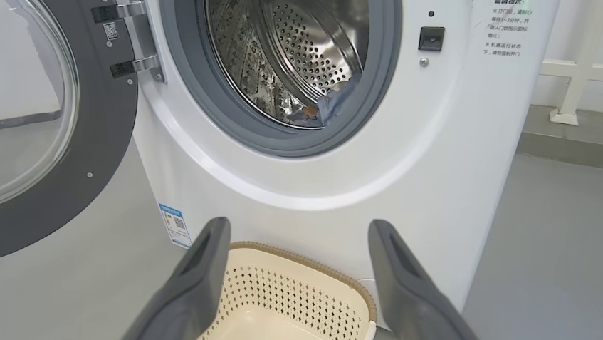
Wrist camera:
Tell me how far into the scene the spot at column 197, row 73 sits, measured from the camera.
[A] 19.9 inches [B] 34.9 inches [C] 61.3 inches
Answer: [A]
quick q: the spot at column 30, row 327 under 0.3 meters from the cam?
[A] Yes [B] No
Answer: [B]
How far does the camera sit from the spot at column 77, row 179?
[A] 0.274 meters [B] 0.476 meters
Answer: [B]
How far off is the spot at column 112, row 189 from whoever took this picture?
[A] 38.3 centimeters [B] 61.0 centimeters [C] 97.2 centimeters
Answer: [C]
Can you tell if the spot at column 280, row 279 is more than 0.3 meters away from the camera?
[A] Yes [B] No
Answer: [A]
